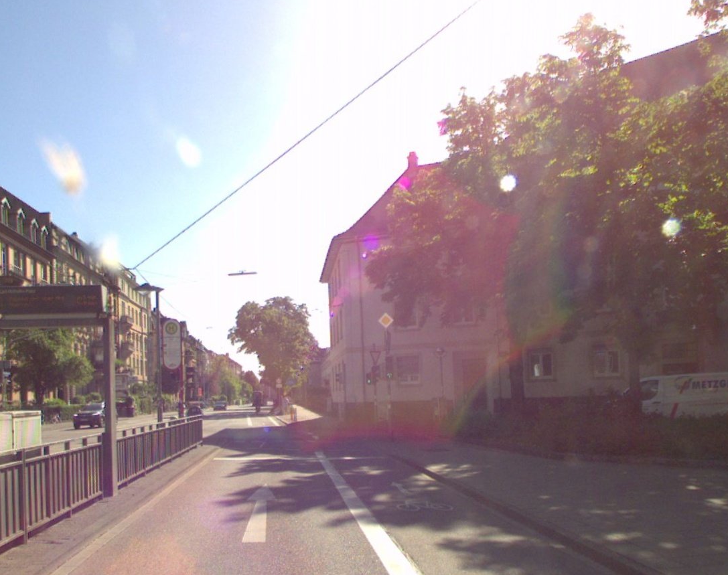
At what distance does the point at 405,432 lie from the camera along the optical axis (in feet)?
92.2

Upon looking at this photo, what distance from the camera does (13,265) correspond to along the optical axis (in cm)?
5244

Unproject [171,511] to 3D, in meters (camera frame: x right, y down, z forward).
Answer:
(-2.71, 3.07, 8.50)

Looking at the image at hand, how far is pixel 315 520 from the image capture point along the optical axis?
7882 mm

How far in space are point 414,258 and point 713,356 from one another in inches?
527

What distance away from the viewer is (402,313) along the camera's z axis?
29.6 metres

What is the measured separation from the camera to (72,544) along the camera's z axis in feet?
19.7

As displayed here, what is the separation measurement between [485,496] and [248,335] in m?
66.0

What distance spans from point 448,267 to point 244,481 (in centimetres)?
2203

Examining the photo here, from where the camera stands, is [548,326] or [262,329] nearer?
[548,326]

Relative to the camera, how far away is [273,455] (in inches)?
689

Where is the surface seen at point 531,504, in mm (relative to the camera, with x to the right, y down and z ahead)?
(2172, 2843, 8577)

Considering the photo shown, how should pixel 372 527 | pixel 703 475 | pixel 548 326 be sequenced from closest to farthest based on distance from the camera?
pixel 372 527 < pixel 703 475 < pixel 548 326

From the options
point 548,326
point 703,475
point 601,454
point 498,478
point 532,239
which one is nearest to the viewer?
point 703,475

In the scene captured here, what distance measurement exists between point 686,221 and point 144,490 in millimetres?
13848

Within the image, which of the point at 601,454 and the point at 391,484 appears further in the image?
the point at 601,454

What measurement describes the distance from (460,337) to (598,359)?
263 inches

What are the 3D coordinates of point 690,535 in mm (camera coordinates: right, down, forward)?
(3124, 2395, 6431)

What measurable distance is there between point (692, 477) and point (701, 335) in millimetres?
22379

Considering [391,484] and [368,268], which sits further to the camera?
[368,268]

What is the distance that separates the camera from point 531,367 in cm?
3370

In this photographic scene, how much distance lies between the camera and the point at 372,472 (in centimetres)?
1342

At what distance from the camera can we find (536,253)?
55.9 feet
